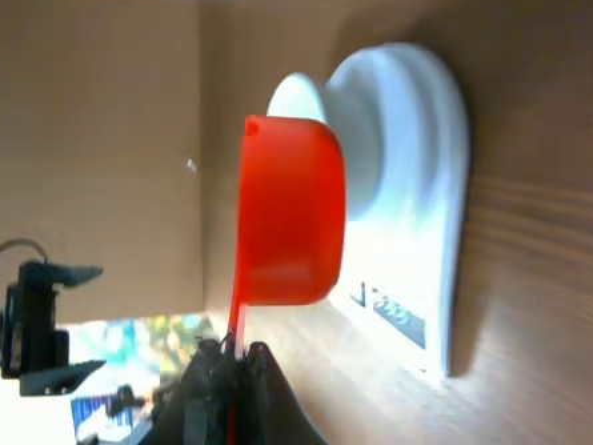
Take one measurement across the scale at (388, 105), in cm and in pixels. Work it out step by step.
True size: about 22.2 cm
Edges: (349, 58), (450, 363)
Apparent size = sqrt((450 - 349)^2 + (363 - 58)^2) = 321 px
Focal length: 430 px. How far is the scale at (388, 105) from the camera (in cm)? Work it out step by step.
Distance from the camera = focal length * true size / apparent size = 430 * 22.2 / 321 = 29.7 cm
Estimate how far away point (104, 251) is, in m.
1.083
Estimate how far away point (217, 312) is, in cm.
100.0
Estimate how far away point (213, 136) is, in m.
0.953
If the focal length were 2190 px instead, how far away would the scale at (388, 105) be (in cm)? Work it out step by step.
Distance from the camera = focal length * true size / apparent size = 2190 * 22.2 / 321 = 151.5 cm
